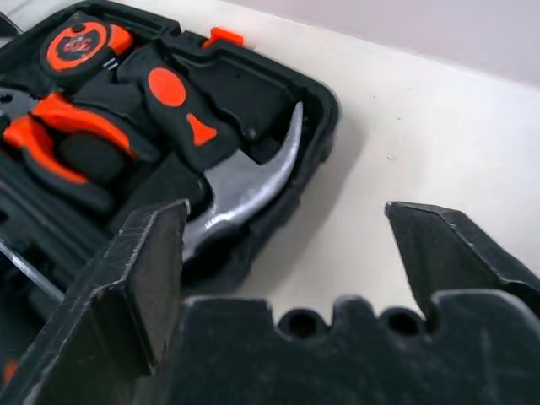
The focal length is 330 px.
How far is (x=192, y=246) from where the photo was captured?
6.05 inches

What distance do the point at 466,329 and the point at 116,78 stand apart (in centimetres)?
23.8

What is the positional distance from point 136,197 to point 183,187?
0.025 meters

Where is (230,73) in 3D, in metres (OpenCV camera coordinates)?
(-0.021, -0.077, 0.201)

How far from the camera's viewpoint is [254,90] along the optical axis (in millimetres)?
192

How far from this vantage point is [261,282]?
6.01 inches

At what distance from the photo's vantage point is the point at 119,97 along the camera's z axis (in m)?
0.208

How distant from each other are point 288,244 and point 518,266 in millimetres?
104

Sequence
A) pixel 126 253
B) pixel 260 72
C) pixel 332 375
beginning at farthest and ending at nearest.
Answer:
pixel 260 72, pixel 126 253, pixel 332 375

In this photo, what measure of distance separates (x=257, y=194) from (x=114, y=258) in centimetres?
10.0

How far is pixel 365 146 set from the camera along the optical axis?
17.6 cm

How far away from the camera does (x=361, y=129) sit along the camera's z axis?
0.593ft

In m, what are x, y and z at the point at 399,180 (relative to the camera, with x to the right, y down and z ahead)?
(0.066, -0.010, 0.165)

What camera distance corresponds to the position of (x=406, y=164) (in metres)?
0.168

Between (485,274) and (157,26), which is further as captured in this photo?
(157,26)

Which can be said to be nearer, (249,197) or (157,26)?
(249,197)

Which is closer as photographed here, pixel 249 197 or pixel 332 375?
pixel 332 375

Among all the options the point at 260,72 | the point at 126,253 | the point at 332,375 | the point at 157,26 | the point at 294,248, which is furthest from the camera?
the point at 157,26

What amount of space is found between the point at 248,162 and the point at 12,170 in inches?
5.60

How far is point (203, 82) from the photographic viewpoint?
0.201m

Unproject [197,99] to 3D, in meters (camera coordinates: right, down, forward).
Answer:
(-0.040, -0.060, 0.196)

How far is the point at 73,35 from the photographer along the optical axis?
242 millimetres
